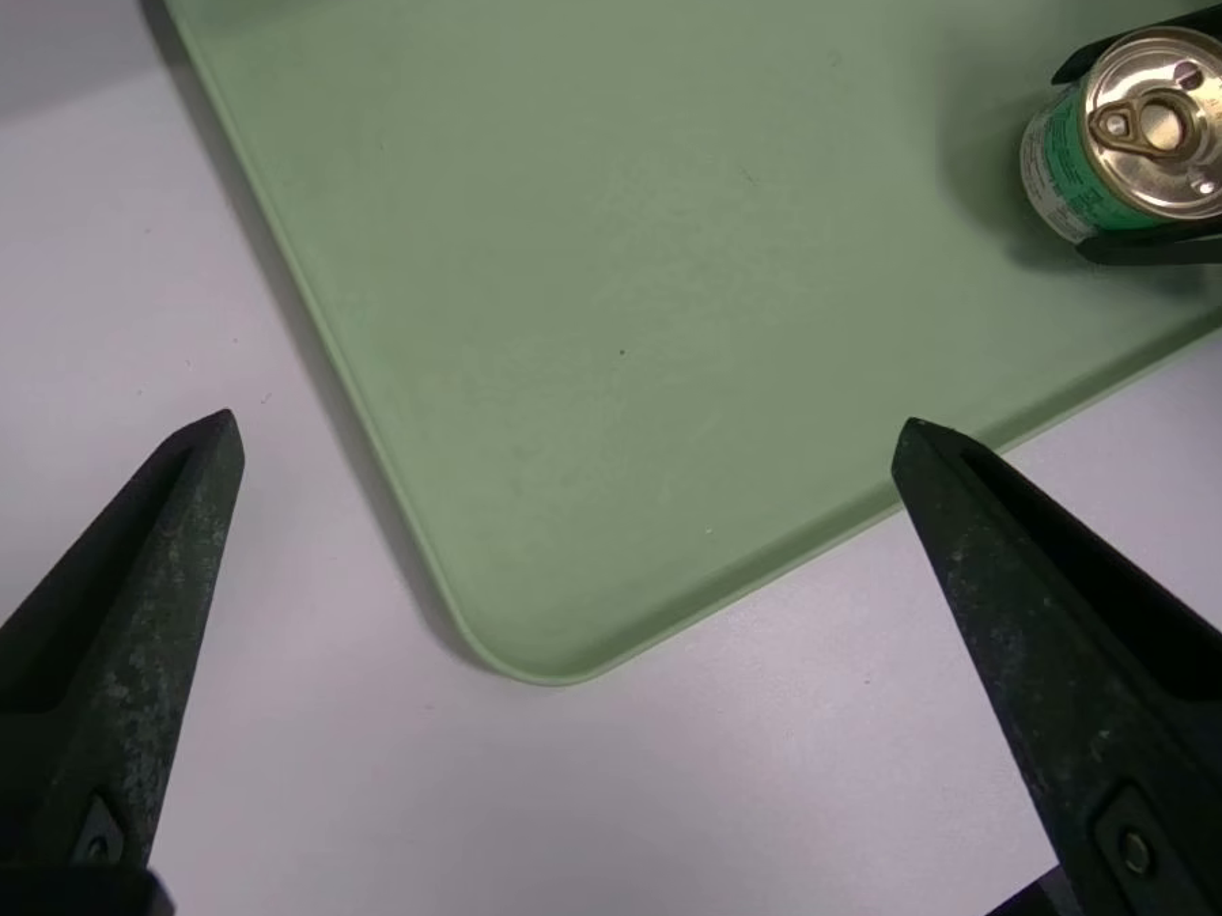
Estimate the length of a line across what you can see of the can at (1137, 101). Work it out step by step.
Real size ≈ 6.3 cm
Edge pixels: (1126, 36), (1160, 222)
Apparent size = √((1160 − 1126)² + (222 − 36)²) = 189 px
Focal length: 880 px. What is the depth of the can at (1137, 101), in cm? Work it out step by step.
Depth = focal length × real size ÷ apparent size = 880 × 6.3 ÷ 189 = 29.3 cm
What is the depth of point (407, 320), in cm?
27.4
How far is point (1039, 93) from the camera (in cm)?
33.3
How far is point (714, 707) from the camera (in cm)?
28.5
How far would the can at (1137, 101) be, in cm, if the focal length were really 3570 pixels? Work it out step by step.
Depth = focal length × real size ÷ apparent size = 3570 × 6.3 ÷ 189 = 119.0 cm
